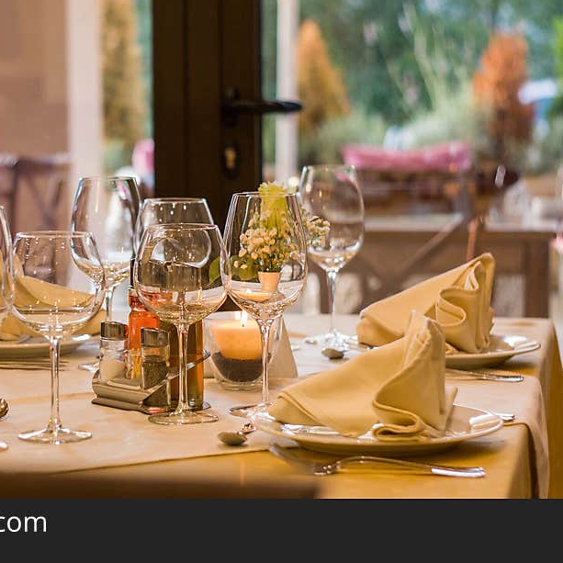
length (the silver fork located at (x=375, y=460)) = 0.19 m
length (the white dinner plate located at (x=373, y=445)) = 0.22 m
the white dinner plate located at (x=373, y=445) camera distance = 1.56 m
